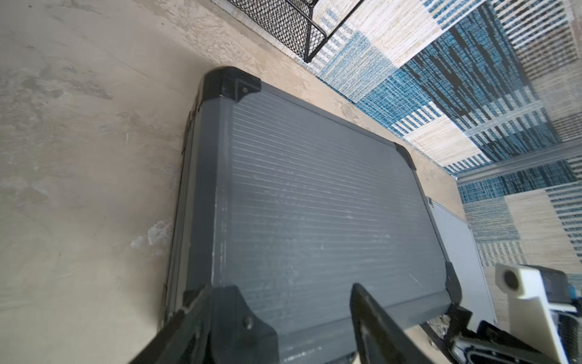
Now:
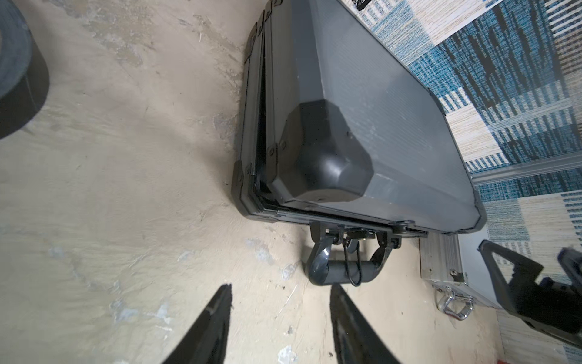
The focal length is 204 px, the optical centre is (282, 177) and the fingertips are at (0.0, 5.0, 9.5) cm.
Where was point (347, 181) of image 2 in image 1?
out of view
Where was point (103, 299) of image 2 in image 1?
out of view
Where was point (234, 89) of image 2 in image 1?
[173, 186]
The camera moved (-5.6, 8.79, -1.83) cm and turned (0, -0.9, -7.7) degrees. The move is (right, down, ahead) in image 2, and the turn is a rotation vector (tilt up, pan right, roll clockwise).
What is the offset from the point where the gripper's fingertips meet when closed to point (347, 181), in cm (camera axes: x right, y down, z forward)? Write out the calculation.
Match in image 1: out of view, so can't triangulate
Estimated depth ≈ 11.4 cm
Right of the camera = (x − centre x) × depth / focal length = (347 − 282) × 11.4 / 204 = 3.6 cm
Down from the camera = (y − centre y) × depth / focal length = (181 − 177) × 11.4 / 204 = 0.2 cm
Offset = (right, down, depth) − fingertips = (3.6, 0.2, 11.4) − (0.0, 5.0, 9.5) = (3.6, -4.8, 1.9) cm
Would the fingertips close on that exact spot? no
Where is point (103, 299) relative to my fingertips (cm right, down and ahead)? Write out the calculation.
Match in image 1: out of view, so can't triangulate
Estimated depth ≈ 13.5 cm
Right of the camera ≈ -11.9 cm
Down from the camera ≈ 7.6 cm
Offset = (right, down, depth) − fingertips = (-11.9, 7.6, 13.5) − (0.0, 5.0, 9.5) = (-11.9, 2.6, 4.0) cm
Would the fingertips close on that exact spot? no
